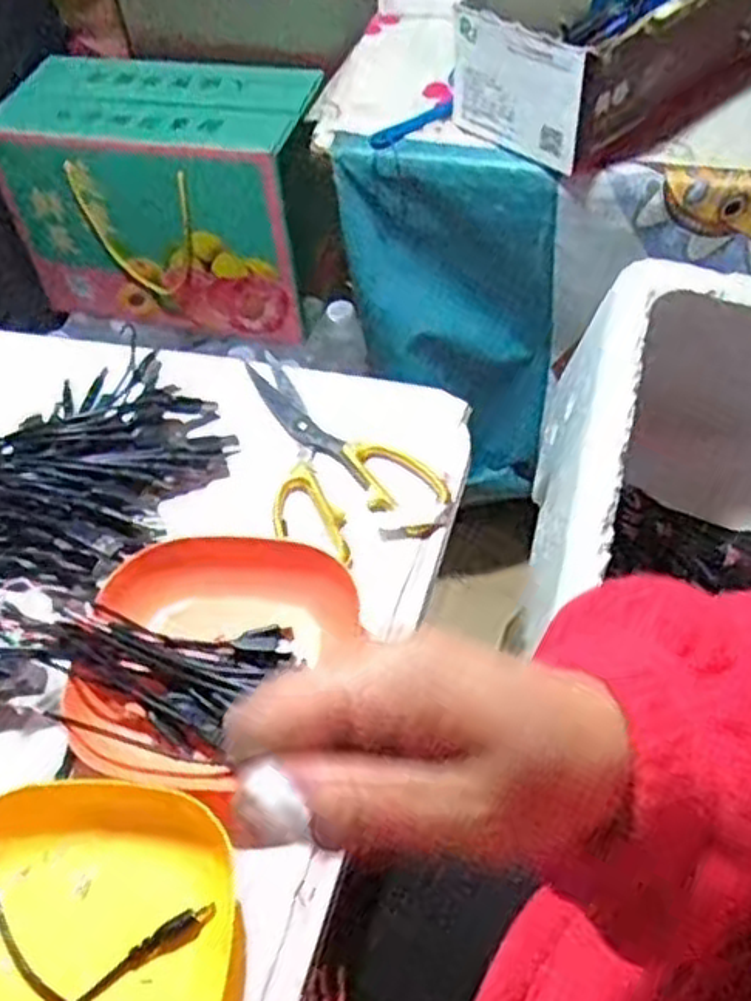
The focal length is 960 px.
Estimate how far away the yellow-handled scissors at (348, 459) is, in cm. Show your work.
Edge pixels: (268, 356), (433, 534)
Real size parallel to the image plane ≈ 14.5 cm
Apparent size = √((433 - 268)² + (534 - 356)²) = 243 px
Distance from the camera = focal length · real size / apparent size = 960 · 14.5 / 243 = 57.3 cm
